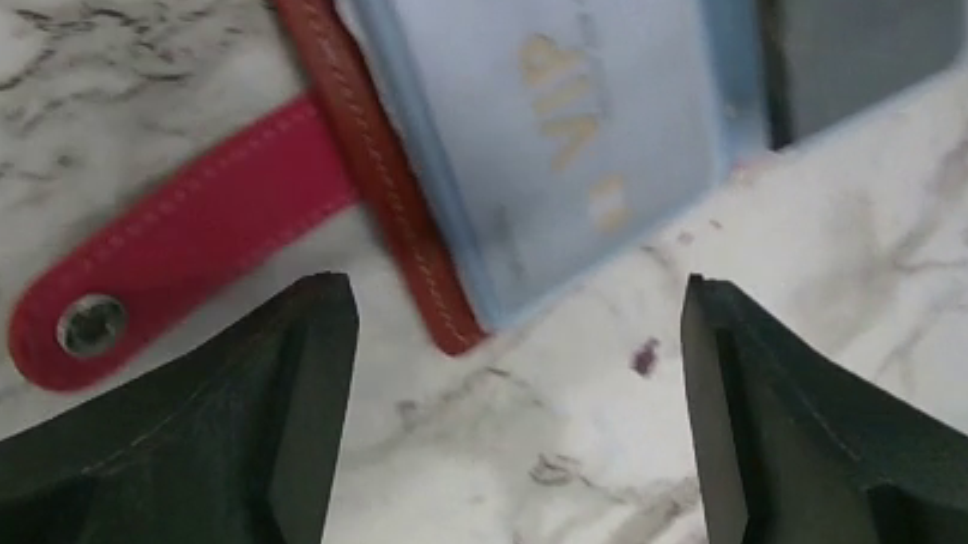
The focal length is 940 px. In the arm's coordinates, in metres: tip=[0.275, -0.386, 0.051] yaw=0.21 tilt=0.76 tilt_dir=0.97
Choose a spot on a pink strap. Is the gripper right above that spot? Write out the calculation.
Pink strap: pixel (271, 183)
Where the gripper would land: (449, 250)
Gap right in the image: about -0.028 m
Gap up in the image: about 0.017 m
Image right, in the arm's axes = (cos(yaw), sin(yaw)) = (cos(0.21), sin(0.21)) = (0.978, 0.208)
Image up, in the arm's axes = (-sin(yaw), cos(yaw)) = (-0.208, 0.978)
Move = gap right * image right + gap up * image up = -0.028 * (0.978, 0.208) + 0.017 * (-0.208, 0.978) = (-0.031, 0.011) m
Target = tip + move = (0.275, -0.386) + (-0.031, 0.011) = (0.244, -0.375) m
Distance to move = sqrt((-0.031)^2 + 0.011^2) = 0.033 m
Lined up (within 0.02 m)? 0.033 >= 0.02, so no
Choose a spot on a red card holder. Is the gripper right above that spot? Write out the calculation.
Red card holder: pixel (329, 152)
Where the gripper would land: (449, 250)
Gap right in the image: about -0.018 m
Gap up in the image: about 0.020 m
Image right, in the arm's axes = (cos(yaw), sin(yaw)) = (cos(0.21), sin(0.21)) = (0.978, 0.208)
Image up, in the arm's axes = (-sin(yaw), cos(yaw)) = (-0.208, 0.978)
Move = gap right * image right + gap up * image up = -0.018 * (0.978, 0.208) + 0.020 * (-0.208, 0.978) = (-0.022, 0.016) m
Target = tip + move = (0.275, -0.386) + (-0.022, 0.016) = (0.253, -0.370) m
Distance to move = sqrt((-0.022)^2 + 0.016^2) = 0.027 m
Lined up (within 0.02 m)? 0.027 >= 0.02, so no
